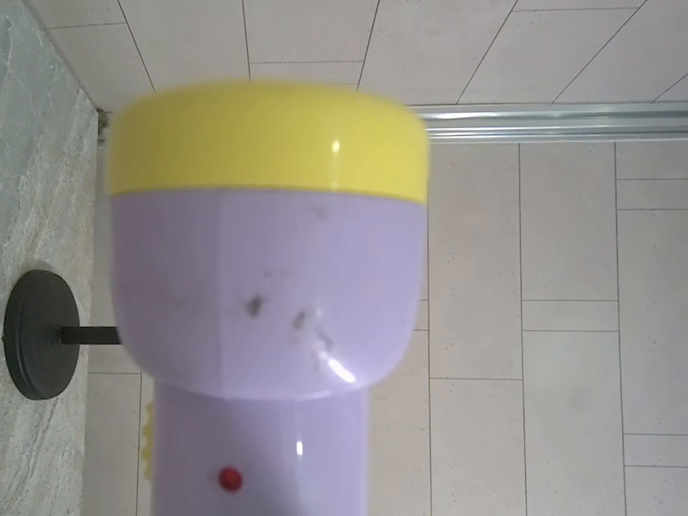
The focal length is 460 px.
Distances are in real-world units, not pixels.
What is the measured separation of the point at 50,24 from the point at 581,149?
2.125ft

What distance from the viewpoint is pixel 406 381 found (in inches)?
23.48

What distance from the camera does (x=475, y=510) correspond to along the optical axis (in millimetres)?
574

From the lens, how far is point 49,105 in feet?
1.385

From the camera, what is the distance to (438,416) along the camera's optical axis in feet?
1.945

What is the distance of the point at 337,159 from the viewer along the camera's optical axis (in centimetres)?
6.5

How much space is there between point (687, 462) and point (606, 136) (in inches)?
15.62

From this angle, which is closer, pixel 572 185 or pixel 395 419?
pixel 395 419

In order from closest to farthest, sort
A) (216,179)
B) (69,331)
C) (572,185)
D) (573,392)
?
(216,179)
(69,331)
(573,392)
(572,185)

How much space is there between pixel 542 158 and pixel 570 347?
0.233 m

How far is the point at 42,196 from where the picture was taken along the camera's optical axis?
395 mm

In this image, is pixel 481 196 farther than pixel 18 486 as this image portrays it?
Yes

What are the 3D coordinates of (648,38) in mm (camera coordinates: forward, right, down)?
(573, 297, -199)

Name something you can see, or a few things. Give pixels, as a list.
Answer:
- flashlight (258, 345)

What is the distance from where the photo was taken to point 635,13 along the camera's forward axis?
0.539 m

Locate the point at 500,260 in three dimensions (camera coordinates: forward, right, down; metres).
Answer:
(0.649, 0.194, 0.010)

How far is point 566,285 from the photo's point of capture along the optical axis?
0.654 meters

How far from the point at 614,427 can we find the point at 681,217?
0.267 meters
